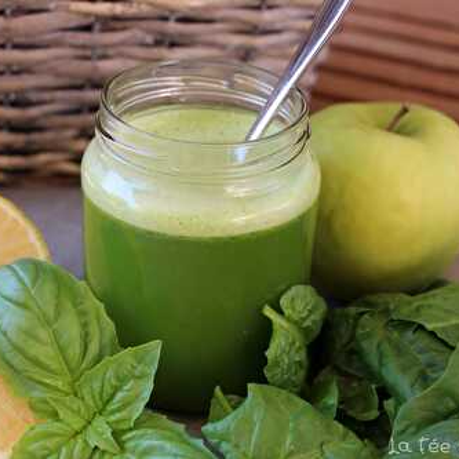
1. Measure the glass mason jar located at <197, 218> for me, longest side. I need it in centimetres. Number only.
11.4
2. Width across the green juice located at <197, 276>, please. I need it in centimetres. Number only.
7.3
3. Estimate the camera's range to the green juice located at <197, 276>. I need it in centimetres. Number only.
45.0
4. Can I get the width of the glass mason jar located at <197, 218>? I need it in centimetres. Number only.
7.5
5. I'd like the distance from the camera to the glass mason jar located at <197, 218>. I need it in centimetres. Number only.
44.1
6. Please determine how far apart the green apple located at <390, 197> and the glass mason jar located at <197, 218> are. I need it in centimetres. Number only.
8.9
